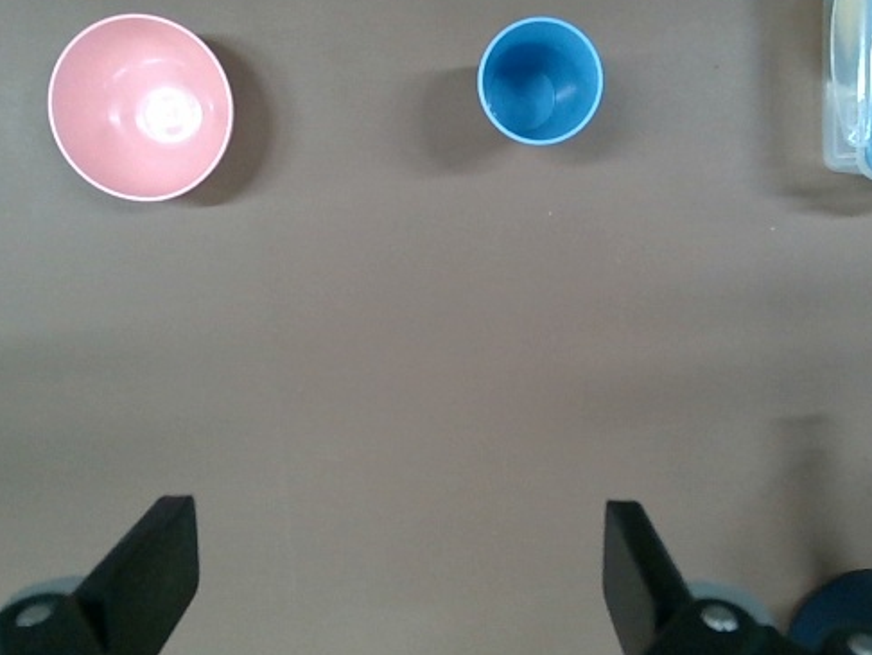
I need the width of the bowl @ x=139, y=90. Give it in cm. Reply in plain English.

13.1 centimetres, roughly.

